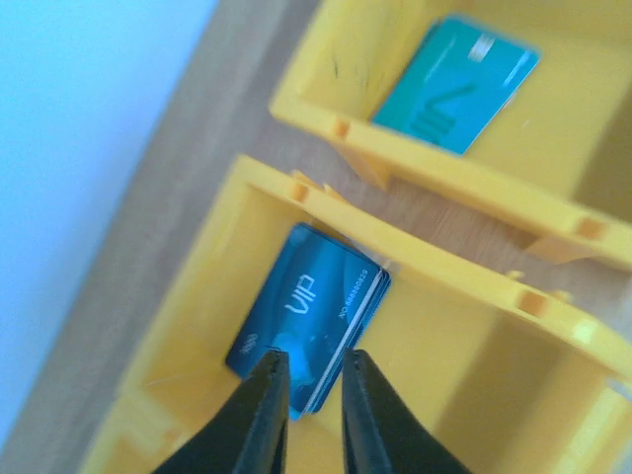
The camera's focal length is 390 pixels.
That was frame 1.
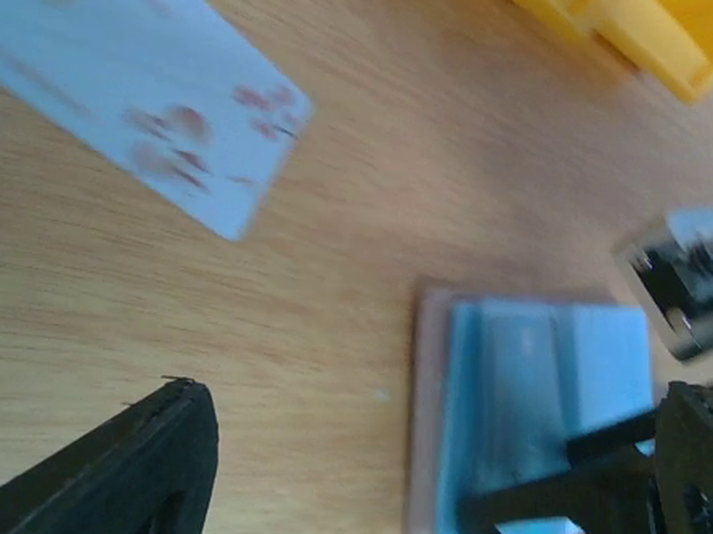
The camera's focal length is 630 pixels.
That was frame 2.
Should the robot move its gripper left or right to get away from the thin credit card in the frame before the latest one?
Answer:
Left.
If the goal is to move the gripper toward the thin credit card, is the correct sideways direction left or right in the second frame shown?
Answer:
Left.
